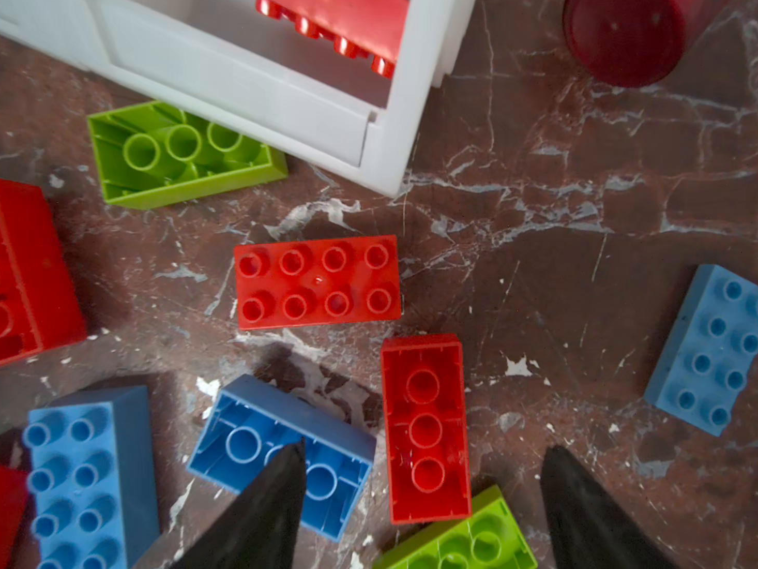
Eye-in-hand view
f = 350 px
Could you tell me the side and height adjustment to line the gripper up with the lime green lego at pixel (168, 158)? Left: 9.6 centimetres, then up: 6.0 centimetres
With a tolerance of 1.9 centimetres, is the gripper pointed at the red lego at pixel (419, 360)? Yes
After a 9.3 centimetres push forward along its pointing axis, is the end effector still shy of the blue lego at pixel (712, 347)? No
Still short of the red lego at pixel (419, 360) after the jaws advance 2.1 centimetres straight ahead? Yes
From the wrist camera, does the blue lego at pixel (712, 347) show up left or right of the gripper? Right
